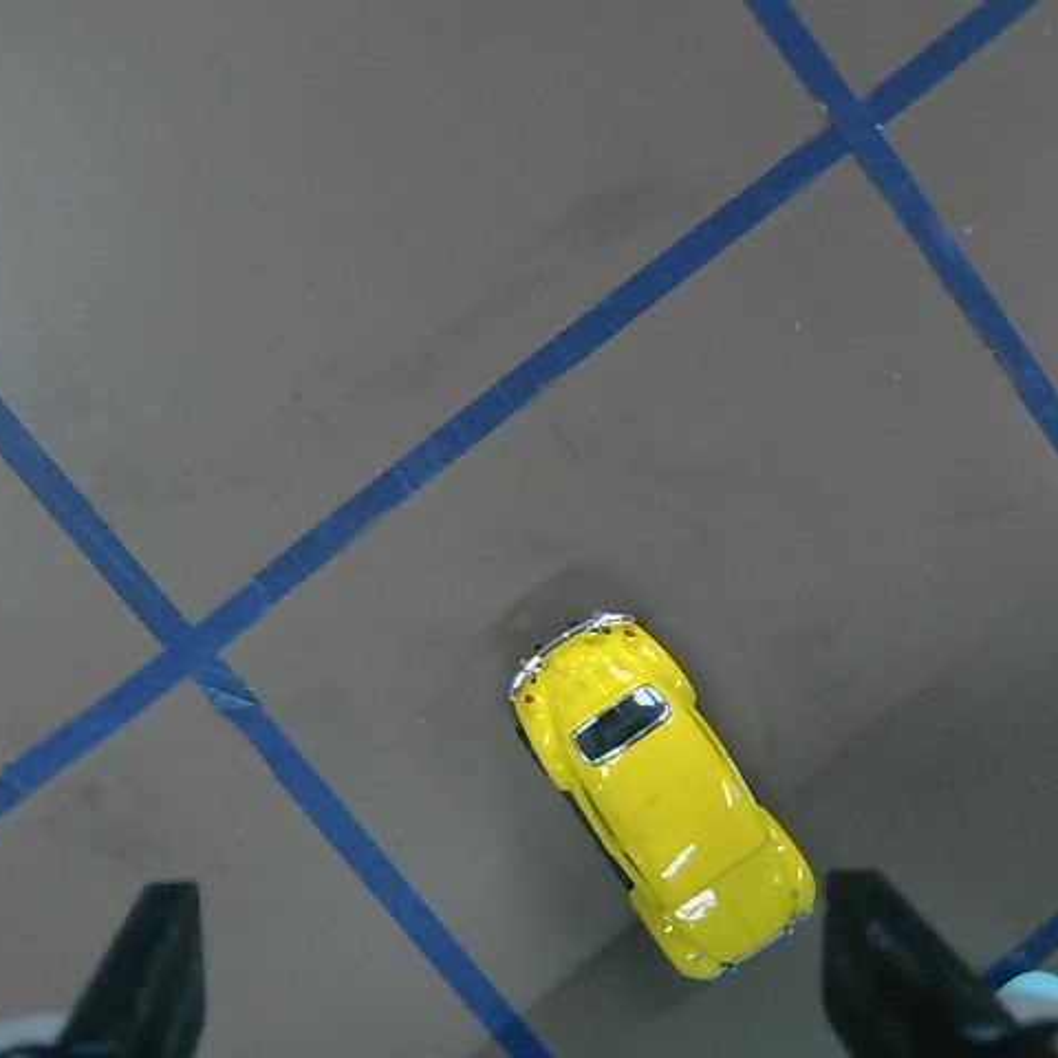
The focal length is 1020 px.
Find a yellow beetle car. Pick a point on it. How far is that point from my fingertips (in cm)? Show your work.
Where the fingertips would meet: at (507, 905), depth: about 16.0 cm
Yellow beetle car: at (721, 882), depth: about 27.5 cm
Forward = object depth - fingertip depth = 27.5 - 16.0 = 11.5 cm
Right of the fingertips: about 6.6 cm
Down from the fingertips: about 3.7 cm
Straight-line distance = sqrt(forward^2 + right^2 + down^2) = sqrt(11.5^2 + 6.6^2 + 3.7^2) = 13.8 cm
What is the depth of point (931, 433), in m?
0.298
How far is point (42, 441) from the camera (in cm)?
28.2
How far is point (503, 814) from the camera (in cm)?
30.3
